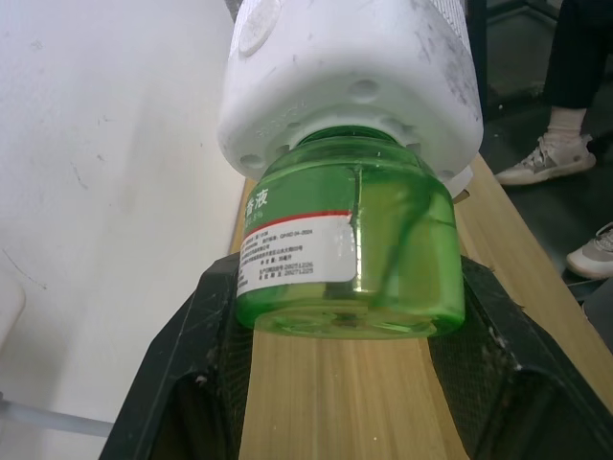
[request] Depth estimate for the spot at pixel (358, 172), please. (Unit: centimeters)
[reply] 6.4cm
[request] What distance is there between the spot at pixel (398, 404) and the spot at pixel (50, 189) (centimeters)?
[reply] 25.7cm
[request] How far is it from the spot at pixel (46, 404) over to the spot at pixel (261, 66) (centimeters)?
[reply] 20.4cm
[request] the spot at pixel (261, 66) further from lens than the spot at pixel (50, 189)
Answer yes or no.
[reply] No
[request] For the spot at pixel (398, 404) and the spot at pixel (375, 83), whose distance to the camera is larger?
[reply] The spot at pixel (398, 404)
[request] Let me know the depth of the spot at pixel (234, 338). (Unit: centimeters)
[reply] 6.8cm
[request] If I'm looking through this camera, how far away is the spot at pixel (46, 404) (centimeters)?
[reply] 18.7cm
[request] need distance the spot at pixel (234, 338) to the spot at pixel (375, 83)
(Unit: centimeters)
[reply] 5.3cm
